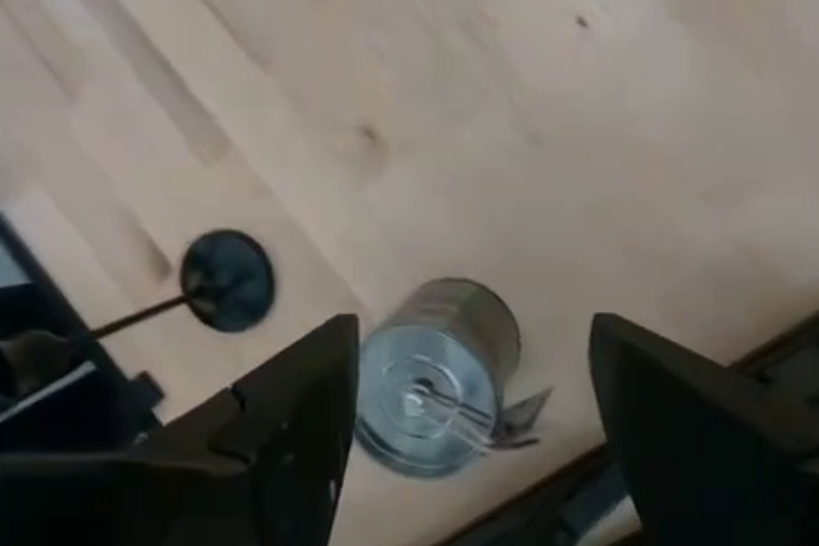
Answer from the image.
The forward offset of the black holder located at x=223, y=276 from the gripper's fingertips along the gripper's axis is 26 centimeters.
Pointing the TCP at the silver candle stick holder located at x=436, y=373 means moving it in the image down.
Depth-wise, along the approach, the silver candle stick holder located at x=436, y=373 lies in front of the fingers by 14 centimeters.
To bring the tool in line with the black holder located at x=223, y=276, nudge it left.
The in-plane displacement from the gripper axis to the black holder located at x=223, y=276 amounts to 14 centimeters left and 11 centimeters down.
